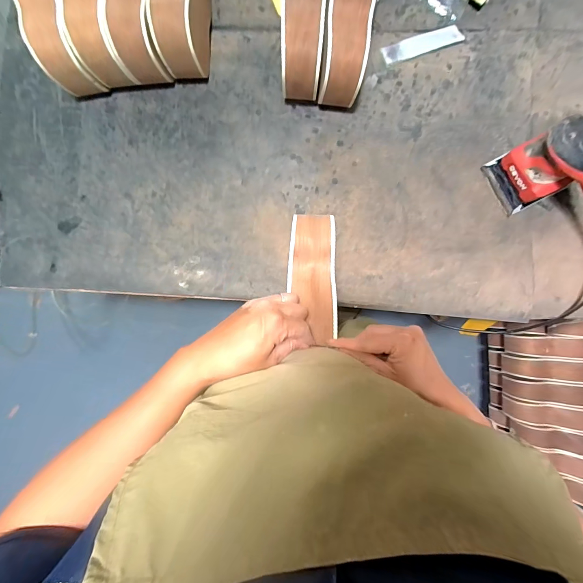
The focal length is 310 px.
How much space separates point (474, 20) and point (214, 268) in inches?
27.01

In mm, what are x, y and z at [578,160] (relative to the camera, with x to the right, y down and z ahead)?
(414, -188, 444)

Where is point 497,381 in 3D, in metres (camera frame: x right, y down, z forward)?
(0.733, 0.318, 1.094)

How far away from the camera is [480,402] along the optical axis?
4.478 feet

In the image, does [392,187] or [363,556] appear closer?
[363,556]

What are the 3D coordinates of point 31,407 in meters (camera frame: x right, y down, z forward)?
(-1.330, 0.594, 1.572)

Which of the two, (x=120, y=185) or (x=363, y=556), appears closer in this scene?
(x=363, y=556)

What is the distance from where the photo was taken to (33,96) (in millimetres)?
595

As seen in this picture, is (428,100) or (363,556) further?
(428,100)

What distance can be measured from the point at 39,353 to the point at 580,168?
1.93m

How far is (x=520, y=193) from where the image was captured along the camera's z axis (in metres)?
0.54

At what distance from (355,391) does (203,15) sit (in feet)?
2.23

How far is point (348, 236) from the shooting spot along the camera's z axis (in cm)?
57.2

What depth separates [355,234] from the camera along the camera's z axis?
1.883ft

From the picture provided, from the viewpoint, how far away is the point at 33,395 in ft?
5.07

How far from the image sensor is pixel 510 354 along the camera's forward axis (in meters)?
1.03

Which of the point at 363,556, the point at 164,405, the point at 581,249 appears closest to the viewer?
the point at 363,556

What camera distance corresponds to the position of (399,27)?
0.59 metres

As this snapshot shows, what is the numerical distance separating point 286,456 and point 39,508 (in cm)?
27.6

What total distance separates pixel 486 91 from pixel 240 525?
761 millimetres

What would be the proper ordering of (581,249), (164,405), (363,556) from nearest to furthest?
(363,556)
(164,405)
(581,249)

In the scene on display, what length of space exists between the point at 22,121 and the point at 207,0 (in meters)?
0.42

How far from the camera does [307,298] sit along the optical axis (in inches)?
16.57
